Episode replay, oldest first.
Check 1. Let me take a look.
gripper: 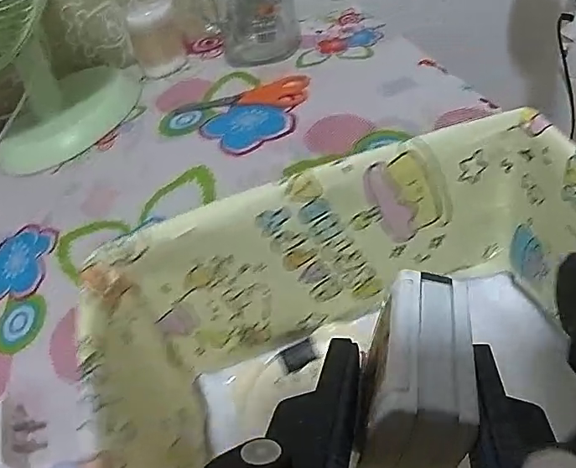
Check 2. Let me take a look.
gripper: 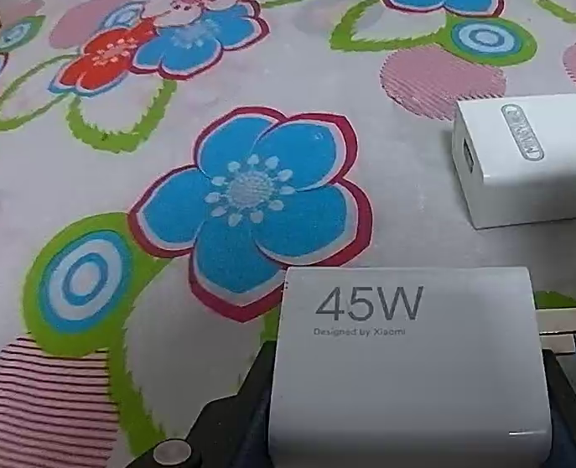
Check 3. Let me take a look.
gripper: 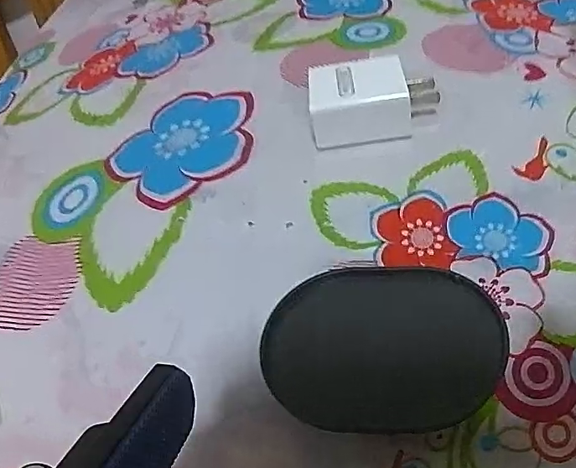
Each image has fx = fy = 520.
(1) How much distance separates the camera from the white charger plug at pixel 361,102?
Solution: 0.221 meters
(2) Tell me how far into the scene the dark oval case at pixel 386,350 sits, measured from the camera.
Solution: 0.146 meters
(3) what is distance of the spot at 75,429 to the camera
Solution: 0.170 meters
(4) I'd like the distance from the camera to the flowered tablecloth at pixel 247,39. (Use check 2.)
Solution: 0.249 meters
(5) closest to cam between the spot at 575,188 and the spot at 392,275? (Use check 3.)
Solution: the spot at 392,275
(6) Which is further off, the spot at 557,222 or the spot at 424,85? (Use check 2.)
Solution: the spot at 424,85
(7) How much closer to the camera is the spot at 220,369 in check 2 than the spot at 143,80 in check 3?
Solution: 0.187 meters
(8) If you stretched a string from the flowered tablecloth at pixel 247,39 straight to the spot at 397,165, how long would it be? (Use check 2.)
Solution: 0.119 meters
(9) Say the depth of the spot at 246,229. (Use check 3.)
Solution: 0.216 meters
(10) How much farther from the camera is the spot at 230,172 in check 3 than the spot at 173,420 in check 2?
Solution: 0.109 meters
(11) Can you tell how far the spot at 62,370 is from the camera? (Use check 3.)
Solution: 0.188 meters
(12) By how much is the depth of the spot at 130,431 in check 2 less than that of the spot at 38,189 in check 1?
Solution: 0.300 meters
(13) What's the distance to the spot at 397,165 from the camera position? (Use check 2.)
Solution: 0.178 meters
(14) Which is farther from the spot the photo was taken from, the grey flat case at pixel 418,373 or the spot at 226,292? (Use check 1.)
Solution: the spot at 226,292
